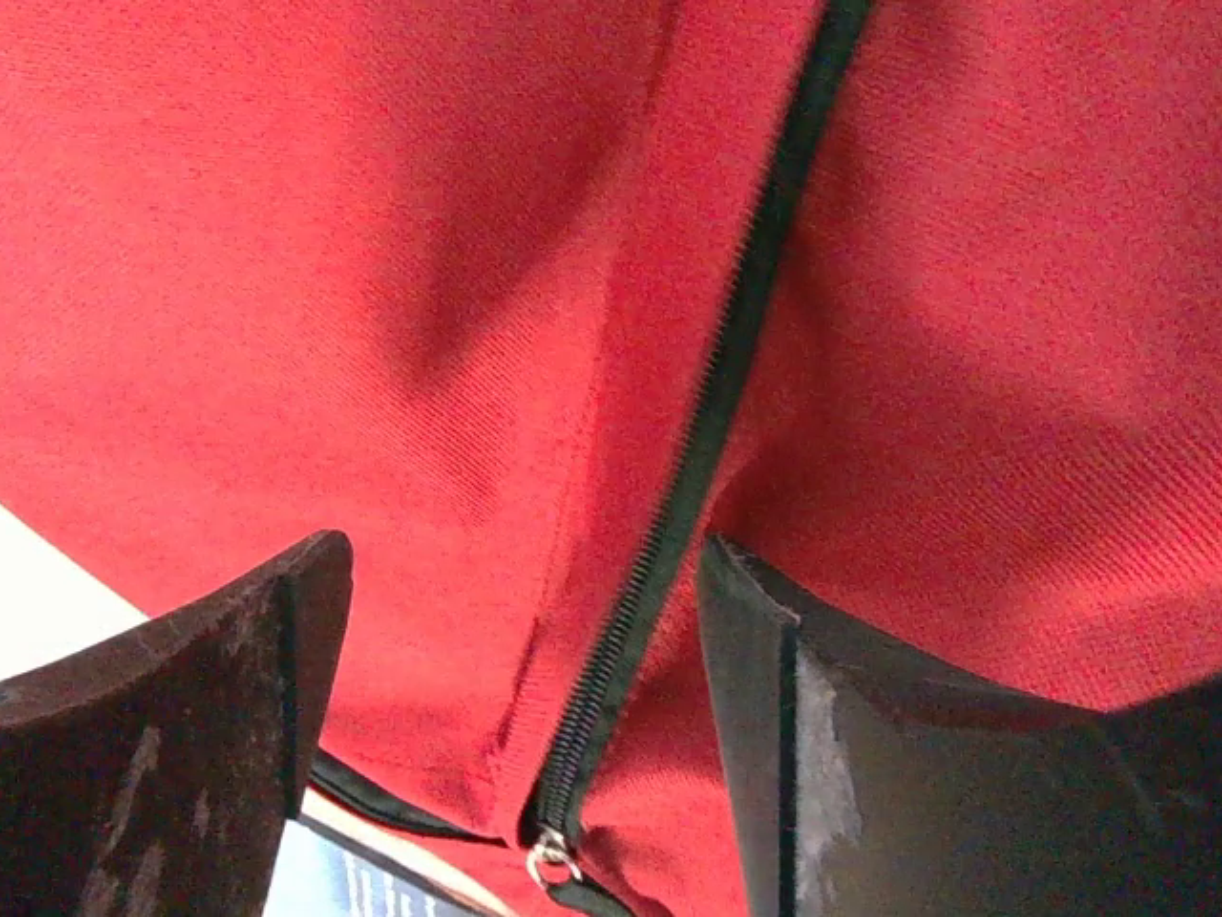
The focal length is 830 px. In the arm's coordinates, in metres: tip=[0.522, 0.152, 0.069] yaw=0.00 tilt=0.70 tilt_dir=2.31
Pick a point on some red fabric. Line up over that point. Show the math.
Red fabric: pixel (209, 287)
Spot straight below the gripper: (574, 518)
Error right in the image ≈ -0.068 m
Error up in the image ≈ 0.044 m
Image right, in the arm's axes = (cos(yaw), sin(yaw)) = (cos(0.00), sin(0.00)) = (1.000, 0.000)
Image up, in the arm's axes = (-sin(yaw), cos(yaw)) = (0.000, 1.000)
Move = error right × image right + error up × image up = -0.068 × (1.000, 0.000) + 0.044 × (0.000, 1.000) = (-0.068, 0.044) m
New position = tip + move = (0.522, 0.152) + (-0.068, 0.044) = (0.454, 0.196) m
Length of the move = √((-0.068)² + 0.044²) = 0.081 m
Lined up already (within 0.02 m)? 0.081 ≥ 0.02, so no
